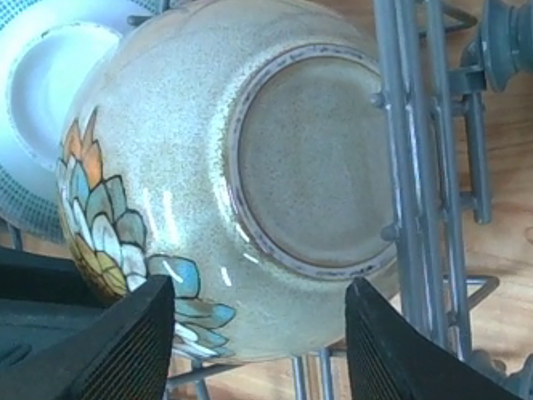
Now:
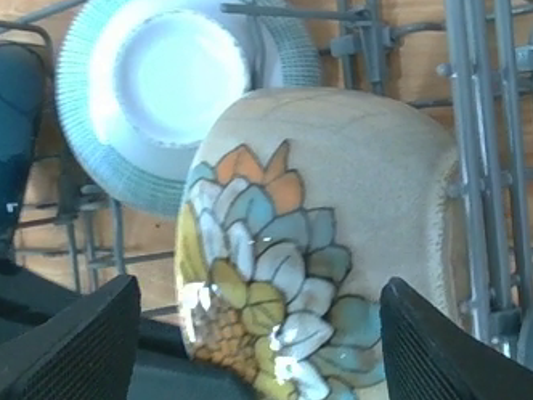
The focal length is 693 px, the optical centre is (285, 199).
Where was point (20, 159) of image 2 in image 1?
out of view
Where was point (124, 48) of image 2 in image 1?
[18, 63]
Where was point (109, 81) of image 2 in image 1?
[2, 98]
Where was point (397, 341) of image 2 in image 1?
on the gripper
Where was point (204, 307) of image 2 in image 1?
moved
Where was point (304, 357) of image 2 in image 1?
moved
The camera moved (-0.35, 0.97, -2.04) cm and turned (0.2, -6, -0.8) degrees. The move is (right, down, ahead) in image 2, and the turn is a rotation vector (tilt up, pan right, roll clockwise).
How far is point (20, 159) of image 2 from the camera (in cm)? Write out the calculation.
Match in image 1: out of view, so can't triangulate
Depth by eye ≈ 33.3 cm
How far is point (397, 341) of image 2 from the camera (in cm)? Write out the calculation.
Match in image 1: it moves with the camera, so can't triangulate
Depth by eye ≈ 12.5 cm
